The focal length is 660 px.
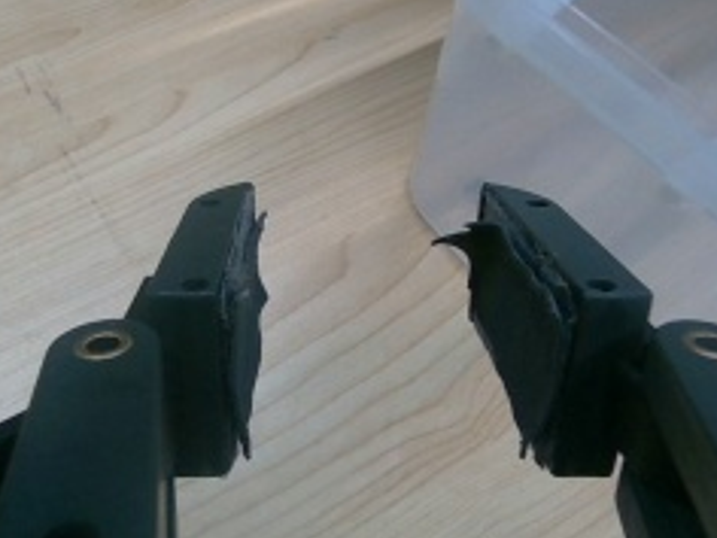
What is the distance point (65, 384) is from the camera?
67 mm

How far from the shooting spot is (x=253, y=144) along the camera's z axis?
25.6 centimetres

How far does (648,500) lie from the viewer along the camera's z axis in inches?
3.00

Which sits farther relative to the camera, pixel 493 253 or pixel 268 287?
pixel 268 287

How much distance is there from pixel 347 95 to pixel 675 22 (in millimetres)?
178

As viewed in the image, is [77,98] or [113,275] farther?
[77,98]

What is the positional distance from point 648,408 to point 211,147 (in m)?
0.21

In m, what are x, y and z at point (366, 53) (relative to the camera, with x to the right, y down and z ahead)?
(0.003, -0.097, 0.294)

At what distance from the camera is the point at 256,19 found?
0.30 meters

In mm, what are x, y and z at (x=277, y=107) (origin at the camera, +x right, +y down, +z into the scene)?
(-34, -67, 269)

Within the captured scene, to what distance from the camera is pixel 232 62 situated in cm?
28.0

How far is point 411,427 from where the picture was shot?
20.3 cm

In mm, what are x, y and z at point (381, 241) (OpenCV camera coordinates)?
(8, -10, 239)

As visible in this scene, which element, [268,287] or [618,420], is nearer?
[618,420]

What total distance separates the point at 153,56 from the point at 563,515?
9.22 inches

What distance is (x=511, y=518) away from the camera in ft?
0.63

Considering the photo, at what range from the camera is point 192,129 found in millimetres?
257

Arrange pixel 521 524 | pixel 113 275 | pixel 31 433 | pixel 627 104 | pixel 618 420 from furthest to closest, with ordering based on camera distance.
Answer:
pixel 113 275, pixel 521 524, pixel 627 104, pixel 618 420, pixel 31 433

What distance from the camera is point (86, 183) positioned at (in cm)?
23.6

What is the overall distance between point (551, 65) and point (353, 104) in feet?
0.42

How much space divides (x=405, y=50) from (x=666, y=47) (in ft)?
0.42

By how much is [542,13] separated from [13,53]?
222 millimetres

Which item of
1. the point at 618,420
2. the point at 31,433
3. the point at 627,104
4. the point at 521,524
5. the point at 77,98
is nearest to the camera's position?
the point at 31,433
